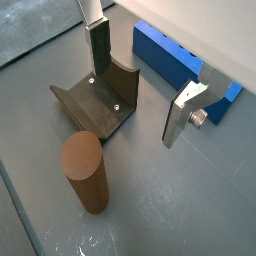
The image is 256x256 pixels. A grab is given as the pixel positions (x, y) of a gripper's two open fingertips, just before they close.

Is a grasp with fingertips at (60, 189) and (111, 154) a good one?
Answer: Yes

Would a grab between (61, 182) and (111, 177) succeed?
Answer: Yes

